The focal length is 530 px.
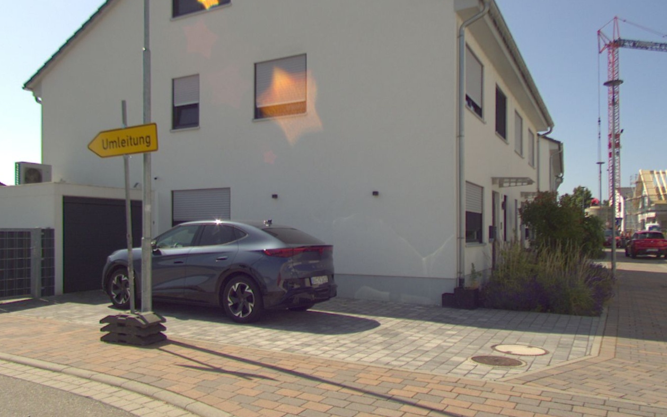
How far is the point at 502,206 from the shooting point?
1475cm

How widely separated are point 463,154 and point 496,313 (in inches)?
118

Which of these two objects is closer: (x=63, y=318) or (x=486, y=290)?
(x=63, y=318)

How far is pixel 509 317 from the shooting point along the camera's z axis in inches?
351

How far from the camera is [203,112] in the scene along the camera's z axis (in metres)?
13.1

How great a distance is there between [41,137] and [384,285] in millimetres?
11896

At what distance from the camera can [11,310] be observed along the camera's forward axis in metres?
9.26

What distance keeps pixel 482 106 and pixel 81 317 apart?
9767 mm

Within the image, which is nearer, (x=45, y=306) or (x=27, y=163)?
(x=45, y=306)

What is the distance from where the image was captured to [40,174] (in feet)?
48.5

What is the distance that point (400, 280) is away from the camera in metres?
10.7

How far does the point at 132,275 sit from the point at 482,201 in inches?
316

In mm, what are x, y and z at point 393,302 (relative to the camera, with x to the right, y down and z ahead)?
(1202, 1827, 10613)

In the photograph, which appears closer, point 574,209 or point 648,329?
point 648,329

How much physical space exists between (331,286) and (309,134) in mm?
4402

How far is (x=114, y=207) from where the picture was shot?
12.7 meters

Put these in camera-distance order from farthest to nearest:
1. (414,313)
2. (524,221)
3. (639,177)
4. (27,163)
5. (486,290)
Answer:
1. (639,177)
2. (524,221)
3. (27,163)
4. (486,290)
5. (414,313)

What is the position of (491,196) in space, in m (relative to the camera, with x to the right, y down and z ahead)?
(3.91, -0.28, 13.32)

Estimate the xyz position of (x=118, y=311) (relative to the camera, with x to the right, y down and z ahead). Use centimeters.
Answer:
(-378, 176, 909)

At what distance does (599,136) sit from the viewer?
68.2m

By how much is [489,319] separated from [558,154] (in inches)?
977

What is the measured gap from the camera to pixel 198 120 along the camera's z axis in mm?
13291

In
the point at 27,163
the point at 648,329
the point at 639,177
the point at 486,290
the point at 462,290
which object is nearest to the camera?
the point at 648,329
